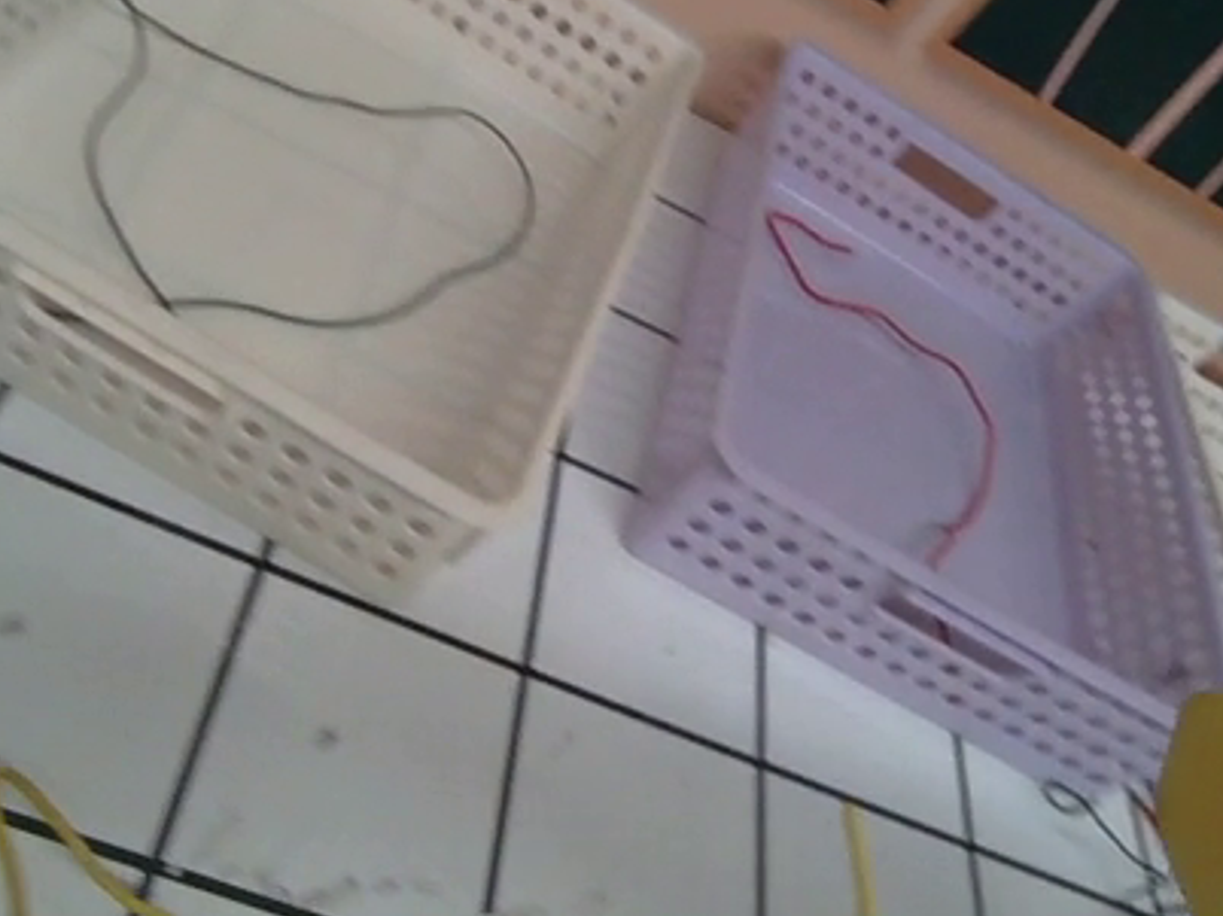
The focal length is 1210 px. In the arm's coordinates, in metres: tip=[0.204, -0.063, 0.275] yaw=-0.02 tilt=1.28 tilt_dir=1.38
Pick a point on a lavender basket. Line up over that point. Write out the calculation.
Lavender basket: pixel (804, 549)
Where the gripper would land: below the picture
Offset right in the picture ≈ 0.220 m
Offset up in the picture ≈ 0.208 m
Picture right, in the arm's axes = (cos(yaw), sin(yaw)) = (cos(-0.02), sin(-0.02)) = (1.000, -0.020)
Picture up, in the arm's axes = (-sin(yaw), cos(yaw)) = (0.020, 1.000)
Move = offset right × picture right + offset up × picture up = 0.220 × (1.000, -0.020) + 0.208 × (0.020, 1.000) = (0.224, 0.204) m
Goal = tip + move = (0.204, -0.063) + (0.224, 0.204) = (0.428, 0.141) m
Distance to move = √(0.224² + 0.204²) = 0.303 m
Lined up already (within 0.02 m)? 0.303 ≥ 0.02, so no
